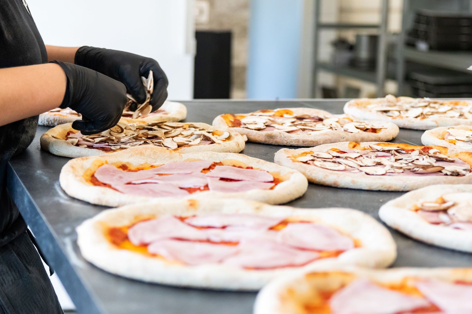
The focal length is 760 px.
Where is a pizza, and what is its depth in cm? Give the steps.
Position in the image: (230, 242)
Edge pixels: (79, 242), (393, 242)
Span in pixels = 393 - 79 = 314 px
Physical span ≈ 32.7 cm
Depth = focal length × physical span / span in pixels = 760 × 32.7 / 314 = 79.1 cm
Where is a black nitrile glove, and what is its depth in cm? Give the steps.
Position in the image: (126, 71)
Edge pixels: (78, 48), (166, 91)
Span in pixels = √((166 - 78)² + (91 - 48)²) = 98 px
Physical span ≈ 16.1 cm
Depth = focal length × physical span / span in pixels = 760 × 16.1 / 98 = 124.9 cm
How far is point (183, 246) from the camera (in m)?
0.775
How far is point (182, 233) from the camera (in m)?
0.796
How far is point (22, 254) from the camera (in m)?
1.121
